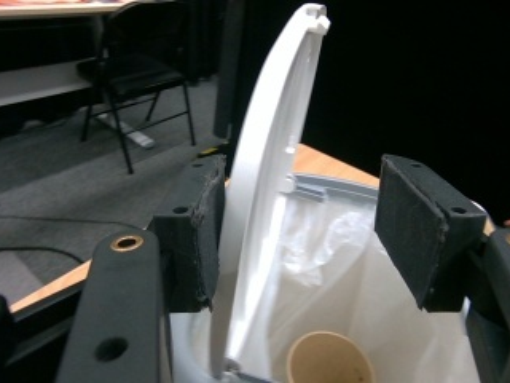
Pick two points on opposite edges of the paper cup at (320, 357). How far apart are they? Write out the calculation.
Physical size: about 6.7 cm
Edge pixels: (287, 357), (367, 357)
Size in pixels = 367 - 287 = 80 px
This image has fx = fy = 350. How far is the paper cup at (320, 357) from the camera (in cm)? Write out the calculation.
Distance = focal length * physical size / size in pixels = 350 * 6.7 / 80 = 29.3 cm
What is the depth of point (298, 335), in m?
0.30
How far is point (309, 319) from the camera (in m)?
0.29
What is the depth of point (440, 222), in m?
0.07
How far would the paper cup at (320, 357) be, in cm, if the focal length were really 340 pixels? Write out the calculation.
Distance = focal length * physical size / size in pixels = 340 * 6.7 / 80 = 28.5 cm
